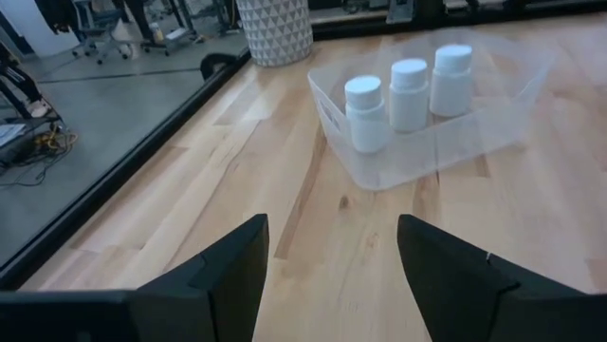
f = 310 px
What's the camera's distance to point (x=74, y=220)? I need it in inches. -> 13.5
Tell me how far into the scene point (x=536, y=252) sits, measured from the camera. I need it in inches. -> 9.6
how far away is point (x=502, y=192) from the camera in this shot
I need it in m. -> 0.298
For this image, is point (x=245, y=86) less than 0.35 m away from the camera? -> nope
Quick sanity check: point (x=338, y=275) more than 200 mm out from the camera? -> yep
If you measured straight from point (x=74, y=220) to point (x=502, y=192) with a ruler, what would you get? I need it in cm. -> 45.6
